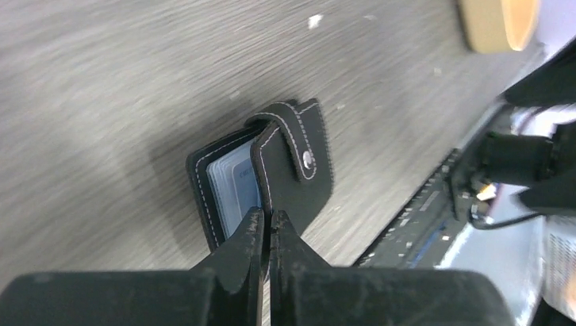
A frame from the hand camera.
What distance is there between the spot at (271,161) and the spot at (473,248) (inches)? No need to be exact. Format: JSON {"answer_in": 17}
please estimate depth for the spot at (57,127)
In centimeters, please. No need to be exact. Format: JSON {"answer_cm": 14}
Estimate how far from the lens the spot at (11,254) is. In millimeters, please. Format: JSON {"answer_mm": 128}
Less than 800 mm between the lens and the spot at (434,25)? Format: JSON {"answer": true}
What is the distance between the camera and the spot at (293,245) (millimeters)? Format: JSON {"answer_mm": 97}
